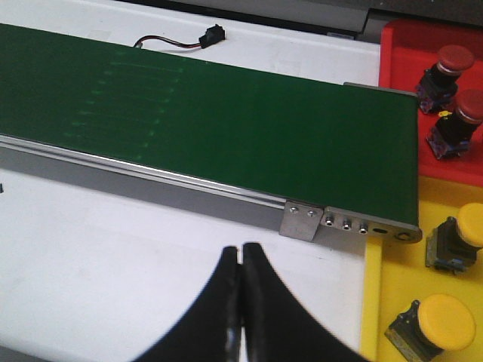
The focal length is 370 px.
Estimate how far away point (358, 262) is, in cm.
36.1
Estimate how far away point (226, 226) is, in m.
0.381
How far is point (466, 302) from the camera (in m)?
0.337
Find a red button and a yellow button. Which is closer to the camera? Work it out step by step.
Red button: pixel (456, 58), depth: about 40.3 cm
Yellow button: pixel (447, 322), depth: about 25.8 cm
Depths: 25.8 < 40.3
Answer: yellow button
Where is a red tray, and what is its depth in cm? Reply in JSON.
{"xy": [411, 43], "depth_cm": 51.9}
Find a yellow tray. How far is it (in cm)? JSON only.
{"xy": [398, 278], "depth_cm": 34.9}
